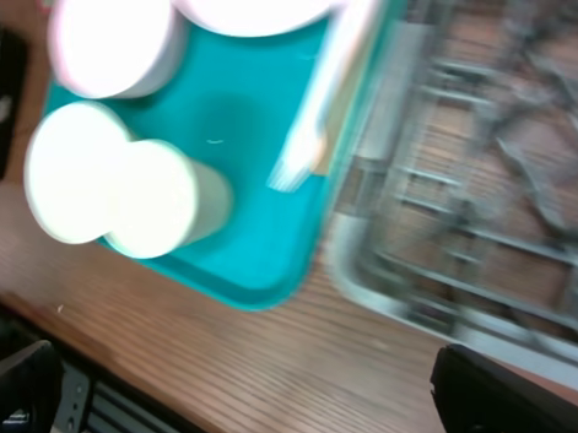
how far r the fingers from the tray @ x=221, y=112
26.9 cm
